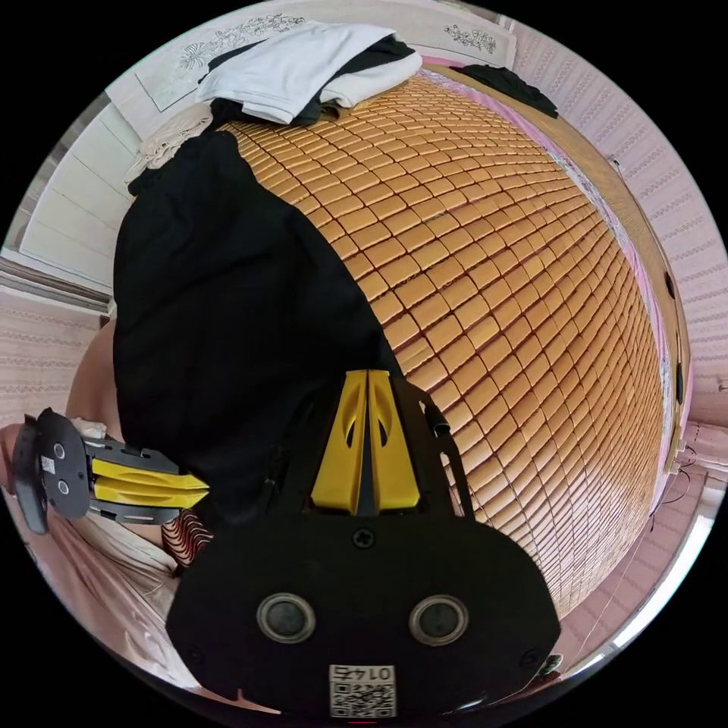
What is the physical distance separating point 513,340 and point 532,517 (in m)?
0.226

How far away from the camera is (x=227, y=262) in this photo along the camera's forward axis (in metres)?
0.171

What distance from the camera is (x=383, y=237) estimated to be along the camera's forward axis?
7.33 inches

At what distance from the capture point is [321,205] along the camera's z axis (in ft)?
0.606

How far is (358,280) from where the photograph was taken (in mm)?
186

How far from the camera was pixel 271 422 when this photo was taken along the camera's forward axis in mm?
167

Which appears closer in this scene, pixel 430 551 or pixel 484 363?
pixel 430 551

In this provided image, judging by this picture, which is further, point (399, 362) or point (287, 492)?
point (399, 362)

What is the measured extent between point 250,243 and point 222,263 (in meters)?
0.035

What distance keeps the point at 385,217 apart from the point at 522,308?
6.98 inches

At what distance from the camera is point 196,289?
0.167 m

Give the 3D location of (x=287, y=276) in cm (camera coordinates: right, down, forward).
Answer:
(-7.2, -8.8, 17.6)

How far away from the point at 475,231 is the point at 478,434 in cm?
21.8

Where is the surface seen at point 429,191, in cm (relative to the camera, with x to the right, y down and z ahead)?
(7.5, -21.1, 18.9)

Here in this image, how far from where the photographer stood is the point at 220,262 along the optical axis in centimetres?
17.0

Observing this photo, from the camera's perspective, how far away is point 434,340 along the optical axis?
187mm

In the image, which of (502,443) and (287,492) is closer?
(287,492)

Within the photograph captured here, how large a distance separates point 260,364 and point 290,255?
0.106 meters

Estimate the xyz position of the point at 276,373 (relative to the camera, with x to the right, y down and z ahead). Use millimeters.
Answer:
(-76, 1, 172)

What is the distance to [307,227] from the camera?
0.590 ft

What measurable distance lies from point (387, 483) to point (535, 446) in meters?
0.230
